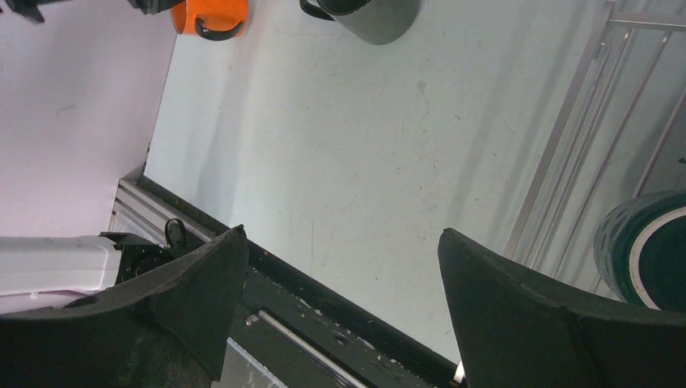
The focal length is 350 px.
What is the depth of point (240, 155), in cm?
53.8
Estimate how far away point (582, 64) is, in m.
0.311
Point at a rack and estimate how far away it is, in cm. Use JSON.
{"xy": [553, 213], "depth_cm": 31.9}
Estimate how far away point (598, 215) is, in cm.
30.1
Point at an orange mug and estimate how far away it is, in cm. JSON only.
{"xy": [210, 19], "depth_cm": 46.6}
